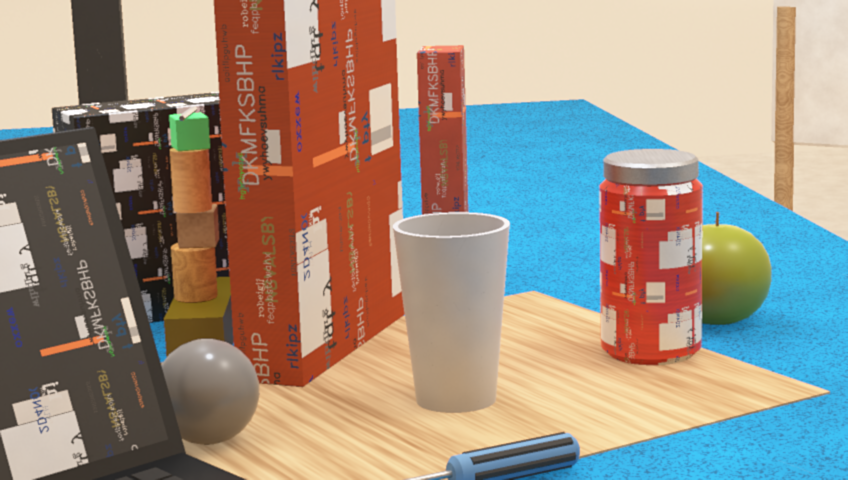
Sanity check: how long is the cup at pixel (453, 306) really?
5.1 inches
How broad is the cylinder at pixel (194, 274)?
1.2 inches
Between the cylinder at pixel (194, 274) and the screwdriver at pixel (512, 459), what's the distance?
13.8 inches
